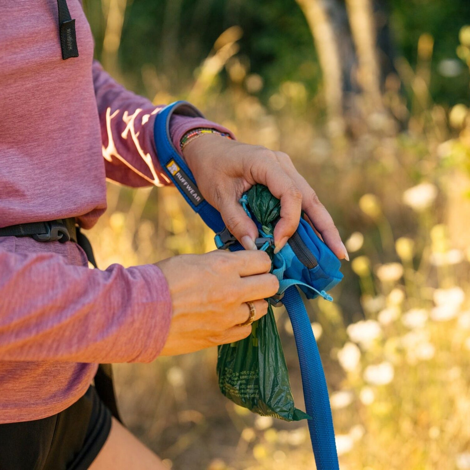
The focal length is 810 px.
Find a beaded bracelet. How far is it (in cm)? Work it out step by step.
Location: (198, 134)
Endpoints: (179, 141), (229, 134)
Span in the image = √((229 − 179)² + (141 − 134)²) = 50 px
Physical span ≈ 5.0 cm
Distance = focal length × physical span ÷ span in the image = 810 × 5.0 ÷ 50 = 81.0 cm
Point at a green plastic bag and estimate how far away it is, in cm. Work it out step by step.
Location: (262, 348)
Endpoints: (258, 412), (260, 185)
Span in the image = √((260 − 258)² + (412 − 185)²) = 227 px
Physical span ≈ 20.6 cm
Distance = focal length × physical span ÷ span in the image = 810 × 20.6 ÷ 227 = 73.5 cm
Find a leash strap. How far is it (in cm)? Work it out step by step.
Location: (289, 298)
Endpoints: (159, 112), (337, 467)
Span in the image = √((337 − 159)² + (467 − 112)²) = 397 px
Physical span ≈ 34.9 cm
Distance = focal length × physical span ÷ span in the image = 810 × 34.9 ÷ 397 = 71.2 cm
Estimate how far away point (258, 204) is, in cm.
72.1
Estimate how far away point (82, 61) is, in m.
0.733
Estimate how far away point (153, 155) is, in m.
0.812
